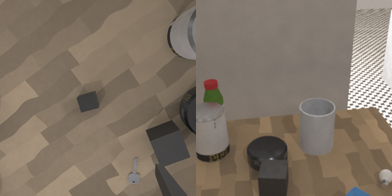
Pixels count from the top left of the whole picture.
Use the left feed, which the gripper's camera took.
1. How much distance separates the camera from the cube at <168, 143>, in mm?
About 340 millimeters
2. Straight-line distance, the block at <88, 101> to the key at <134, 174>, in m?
About 0.165 meters
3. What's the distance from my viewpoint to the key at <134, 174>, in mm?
About 406 millimeters
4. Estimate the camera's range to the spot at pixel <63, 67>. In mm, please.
About 378 millimeters
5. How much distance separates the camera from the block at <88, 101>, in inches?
About 14.3 inches
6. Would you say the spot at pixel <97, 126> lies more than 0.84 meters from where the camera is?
Nope
